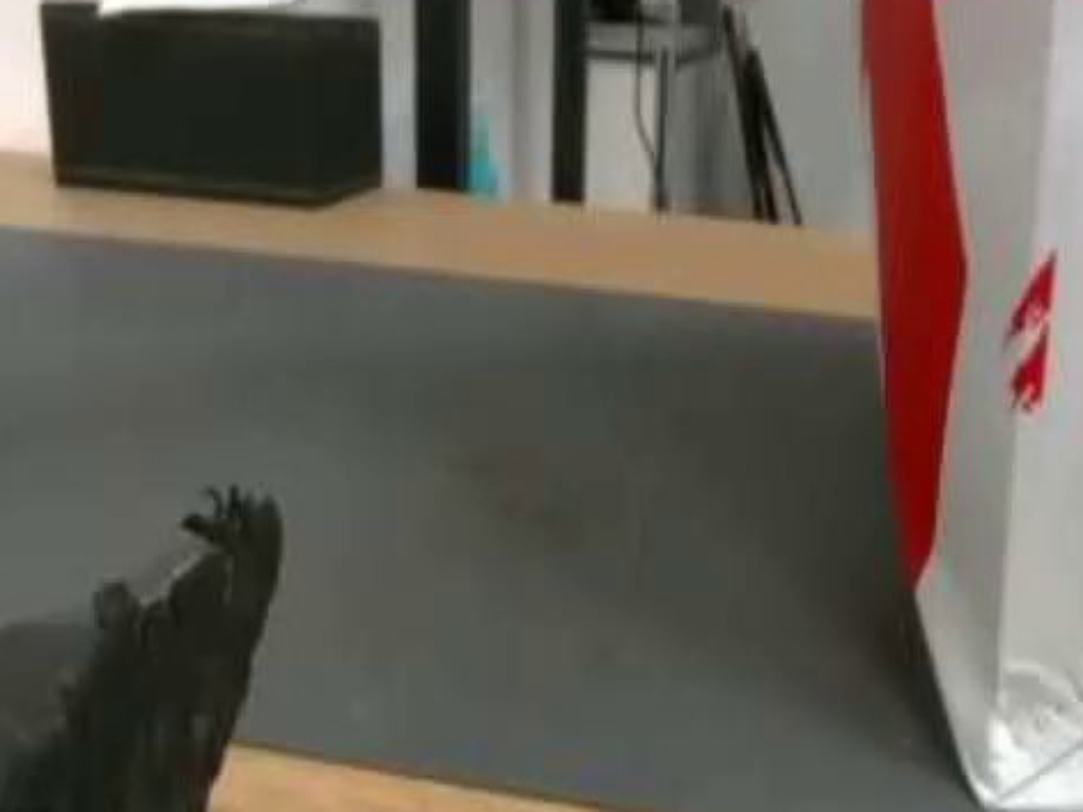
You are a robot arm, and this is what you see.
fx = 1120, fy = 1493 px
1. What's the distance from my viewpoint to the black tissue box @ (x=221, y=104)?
about 0.752 meters
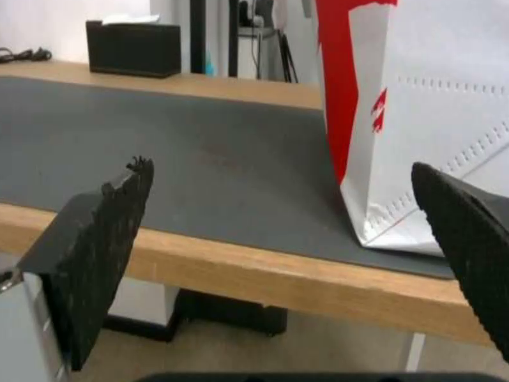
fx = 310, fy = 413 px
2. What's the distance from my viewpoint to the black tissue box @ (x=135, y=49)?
about 0.751 meters
